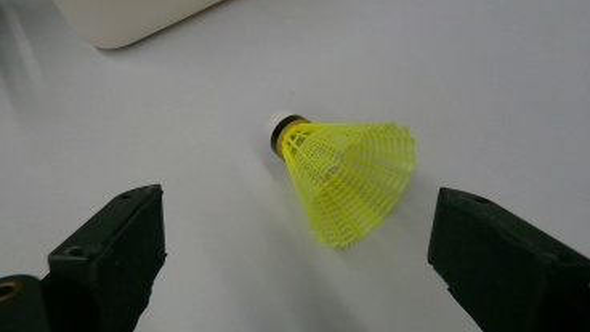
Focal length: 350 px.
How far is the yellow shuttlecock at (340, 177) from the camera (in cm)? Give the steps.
Physical size ≈ 6.3 cm
Edge pixels: (334, 247), (345, 124)
Size in pixels = √((345 − 334)² + (247 − 124)²) = 123 px
Depth = focal length × physical size ÷ size in pixels = 350 × 6.3 ÷ 123 = 17.9 cm
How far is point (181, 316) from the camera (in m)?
0.17
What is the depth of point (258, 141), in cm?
22.1
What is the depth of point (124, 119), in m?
0.25
